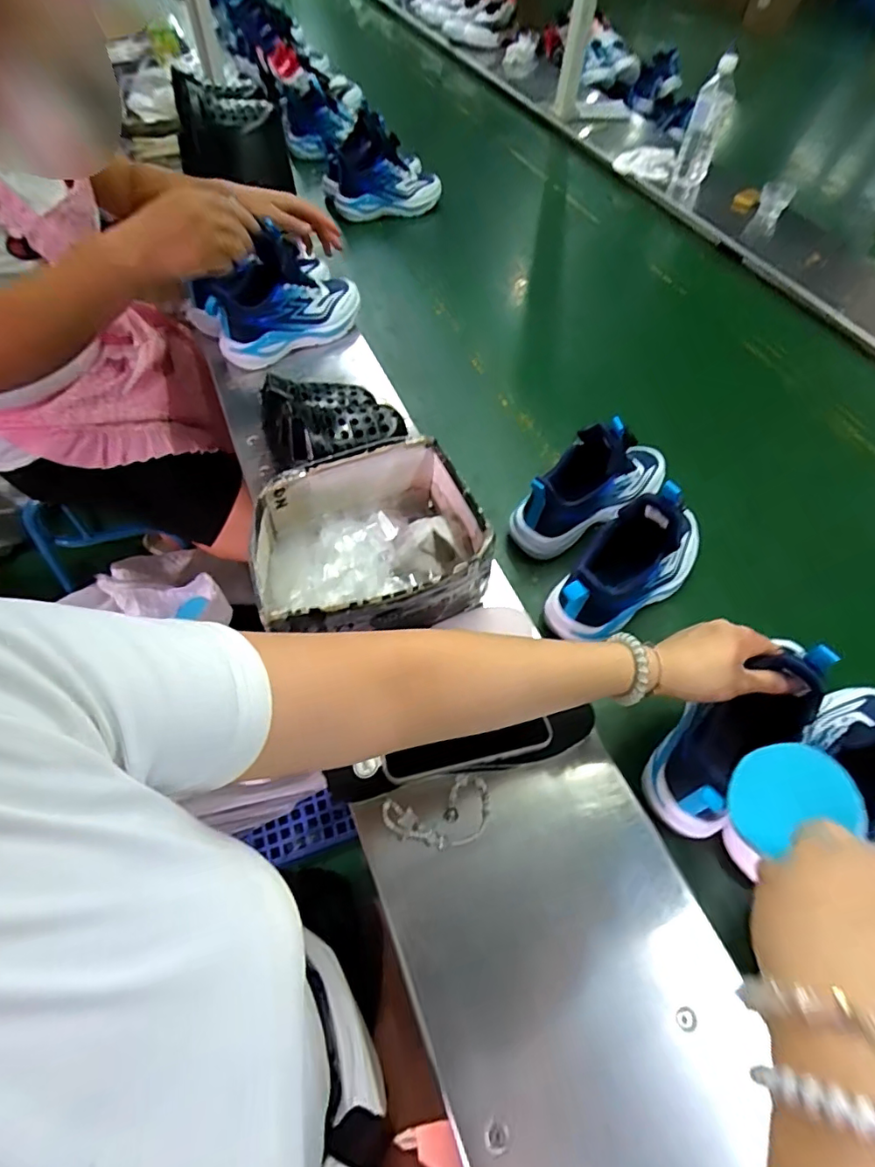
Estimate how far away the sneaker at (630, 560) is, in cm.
57.3
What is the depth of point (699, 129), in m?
1.115
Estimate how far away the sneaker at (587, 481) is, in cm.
63.7
